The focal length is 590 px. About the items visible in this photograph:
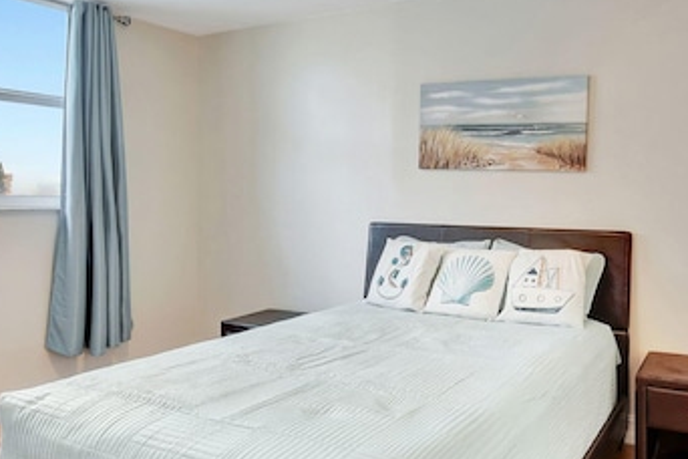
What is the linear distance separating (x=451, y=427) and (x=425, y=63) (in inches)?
99.5

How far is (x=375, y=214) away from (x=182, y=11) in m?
1.86

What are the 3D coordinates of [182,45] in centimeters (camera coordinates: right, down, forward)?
(-117, -139, 463)

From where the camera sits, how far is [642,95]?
9.08 feet

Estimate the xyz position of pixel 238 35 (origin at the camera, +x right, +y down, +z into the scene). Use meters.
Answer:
(-0.75, -1.44, 4.49)

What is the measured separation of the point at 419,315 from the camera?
3050mm

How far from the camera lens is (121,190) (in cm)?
415

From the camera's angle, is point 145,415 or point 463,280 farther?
point 463,280

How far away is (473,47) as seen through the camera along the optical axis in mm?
3340

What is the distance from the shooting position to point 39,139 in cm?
398

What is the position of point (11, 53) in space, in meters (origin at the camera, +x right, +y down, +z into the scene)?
(-1.90, -1.05, 3.83)

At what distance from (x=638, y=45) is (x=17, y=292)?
12.3 ft

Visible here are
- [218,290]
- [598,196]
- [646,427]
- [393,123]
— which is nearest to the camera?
[646,427]

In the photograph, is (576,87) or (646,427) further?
(576,87)

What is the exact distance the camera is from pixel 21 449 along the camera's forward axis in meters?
1.93

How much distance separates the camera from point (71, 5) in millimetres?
3940

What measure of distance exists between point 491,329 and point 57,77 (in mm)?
3106

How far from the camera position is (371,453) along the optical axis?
55.9 inches

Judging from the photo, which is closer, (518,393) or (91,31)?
(518,393)

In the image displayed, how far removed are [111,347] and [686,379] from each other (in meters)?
3.44

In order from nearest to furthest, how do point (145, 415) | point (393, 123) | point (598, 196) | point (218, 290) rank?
point (145, 415)
point (598, 196)
point (393, 123)
point (218, 290)

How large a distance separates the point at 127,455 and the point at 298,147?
2799 mm

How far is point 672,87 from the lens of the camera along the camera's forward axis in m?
2.68
